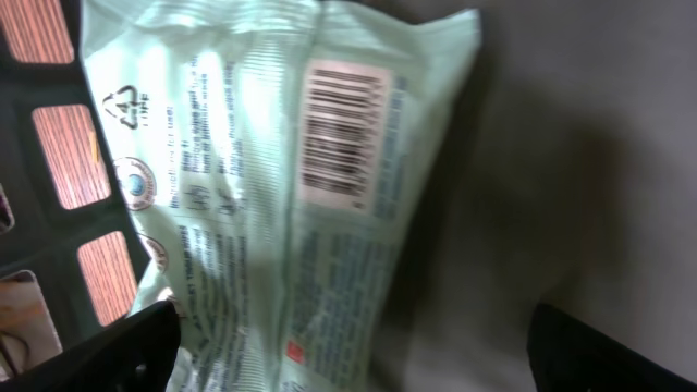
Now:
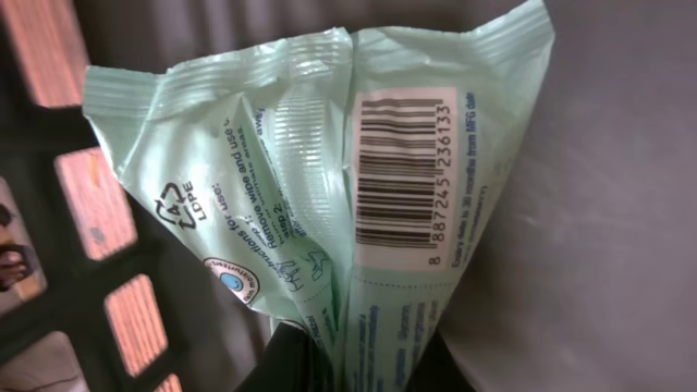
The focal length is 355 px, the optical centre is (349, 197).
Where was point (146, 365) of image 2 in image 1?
[118, 319]
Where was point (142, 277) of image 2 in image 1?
[117, 234]
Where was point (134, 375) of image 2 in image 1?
[105, 327]
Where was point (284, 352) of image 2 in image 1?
on the gripper
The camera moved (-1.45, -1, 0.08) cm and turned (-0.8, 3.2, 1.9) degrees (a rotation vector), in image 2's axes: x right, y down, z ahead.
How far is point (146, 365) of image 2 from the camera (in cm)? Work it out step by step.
In image 1: (118, 319)
Lens distortion: small
With the camera's turn undone = (118, 319) rotated by (0.8, -3.2, -1.9) degrees = (94, 326)
Shift in x = 94 - 146 = -52 px
Pixels from centre = 94 - 349 = -255 px
Depth = (focal length * move right - pixels from centre * move ahead) / shift = (355 * (-1.45) - (-255) * 0.08) / (-52) = (-514.75 - (-20.4)) / (-52) = -494.35 / (-52) = 9.5 cm
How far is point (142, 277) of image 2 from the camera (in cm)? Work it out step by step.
In image 1: (117, 234)
Lens distortion: small
With the camera's turn undone = (117, 234) rotated by (0.8, -3.2, -1.9) degrees = (89, 239)
Shift in x = 89 - 142 = -53 px
Pixels from centre = 89 - 349 = -260 px
Depth = (focal length * move right - pixels from centre * move ahead) / shift = (355 * (-1.45) - (-260) * 0.08) / (-53) = (-514.75 - (-20.8)) / (-53) = -493.95 / (-53) = 9.3 cm
